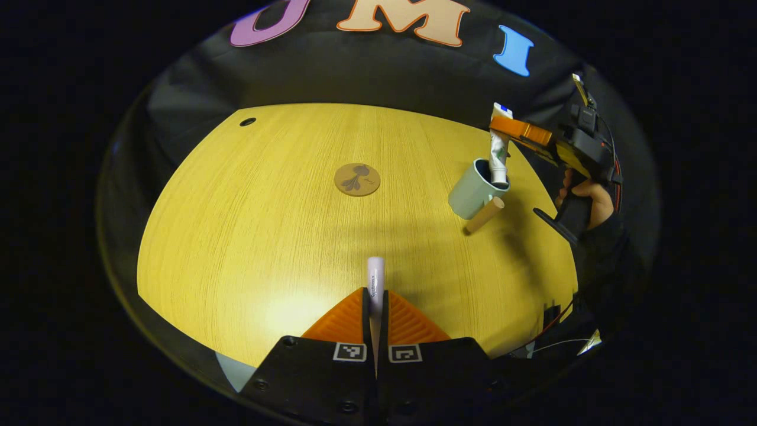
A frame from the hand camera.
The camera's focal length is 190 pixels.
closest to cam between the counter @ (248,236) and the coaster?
the counter
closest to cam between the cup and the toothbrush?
the toothbrush
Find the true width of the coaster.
roughly 3.4 inches
